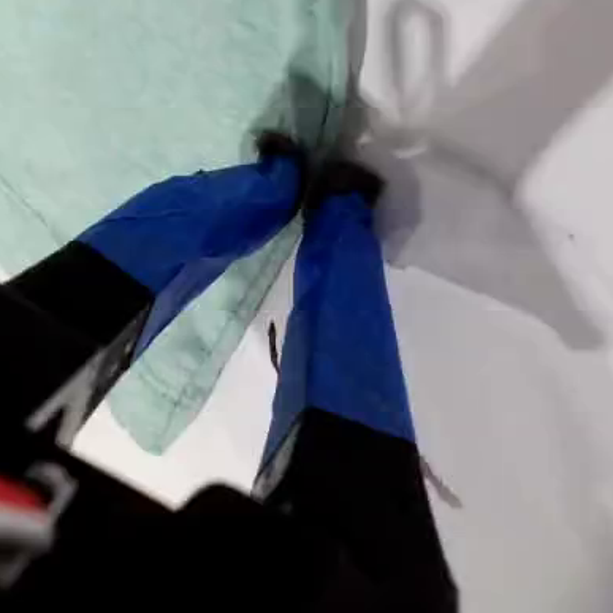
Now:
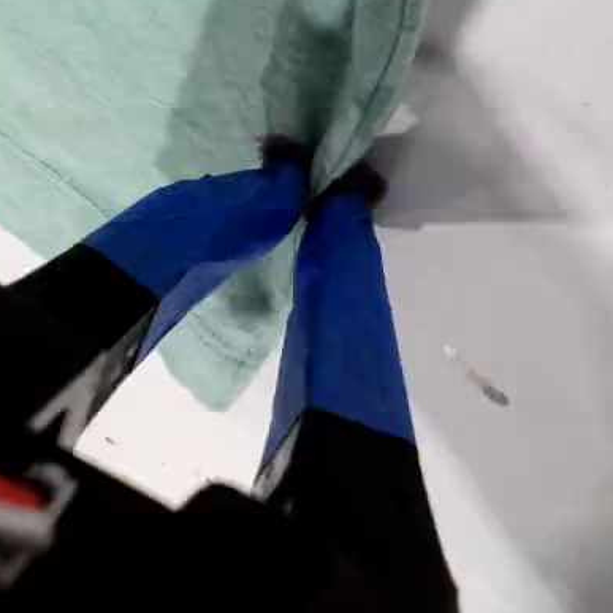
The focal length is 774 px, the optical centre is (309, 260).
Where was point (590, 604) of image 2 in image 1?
out of view
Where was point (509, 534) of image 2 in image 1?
out of view
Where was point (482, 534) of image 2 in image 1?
out of view
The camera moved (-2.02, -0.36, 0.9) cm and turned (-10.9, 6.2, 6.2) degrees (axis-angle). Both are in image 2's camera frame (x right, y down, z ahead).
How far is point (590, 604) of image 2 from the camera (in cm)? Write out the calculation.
Match in image 1: out of view, so can't triangulate
Estimated depth ≈ 18.7 cm
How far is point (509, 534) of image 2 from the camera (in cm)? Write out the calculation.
Match in image 1: out of view, so can't triangulate
Estimated depth ≈ 18.8 cm
